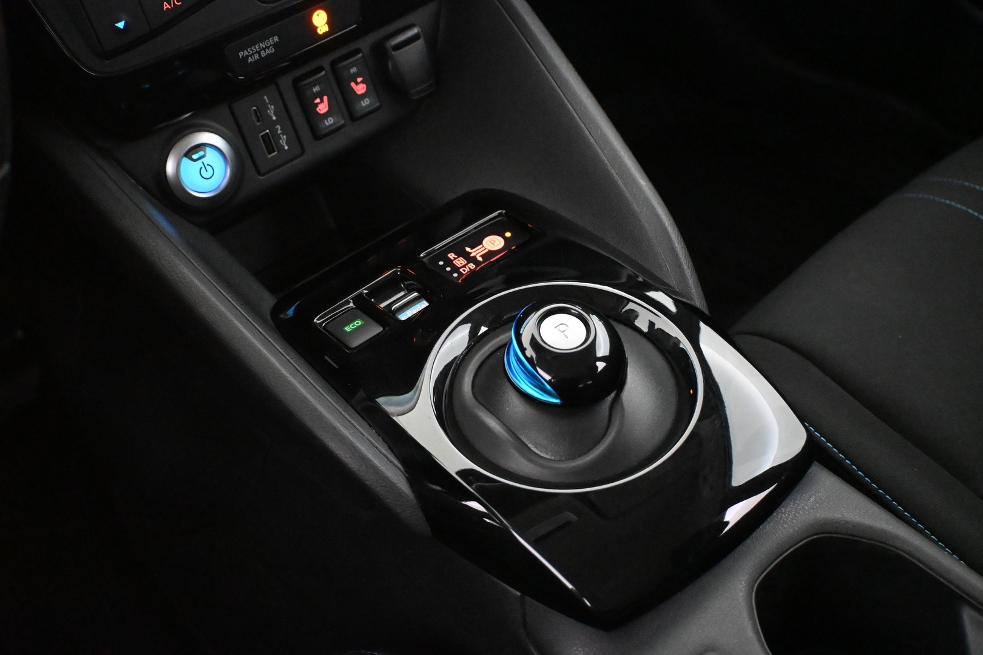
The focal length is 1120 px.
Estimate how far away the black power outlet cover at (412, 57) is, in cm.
62.3
